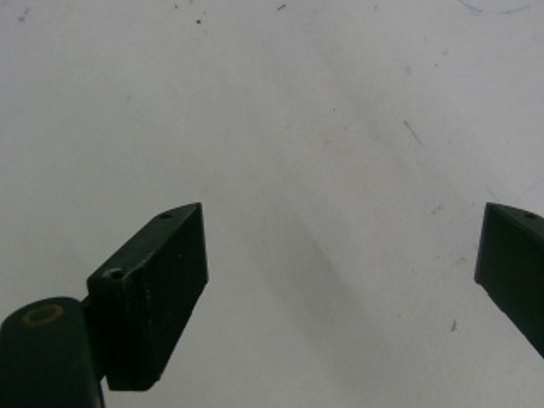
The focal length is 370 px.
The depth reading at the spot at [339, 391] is 16.9 centimeters.
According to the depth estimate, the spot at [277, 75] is 18.1 centimeters from the camera.
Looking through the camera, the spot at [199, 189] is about 17.9 centimeters away.
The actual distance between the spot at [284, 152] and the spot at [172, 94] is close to 6.1 centimeters.
